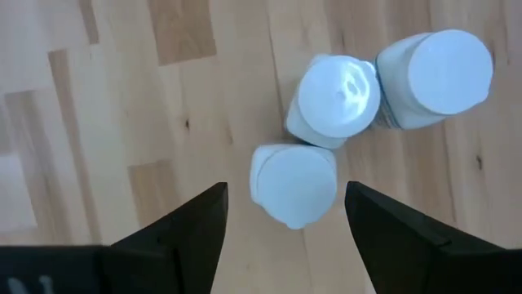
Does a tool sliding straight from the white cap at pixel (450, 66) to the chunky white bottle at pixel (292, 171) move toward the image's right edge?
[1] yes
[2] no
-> 2
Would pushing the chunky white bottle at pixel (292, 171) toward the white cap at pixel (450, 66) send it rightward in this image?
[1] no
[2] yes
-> 2
